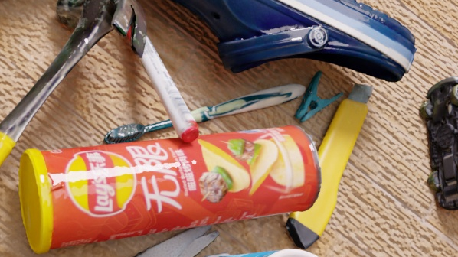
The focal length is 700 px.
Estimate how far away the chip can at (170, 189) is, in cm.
51.7
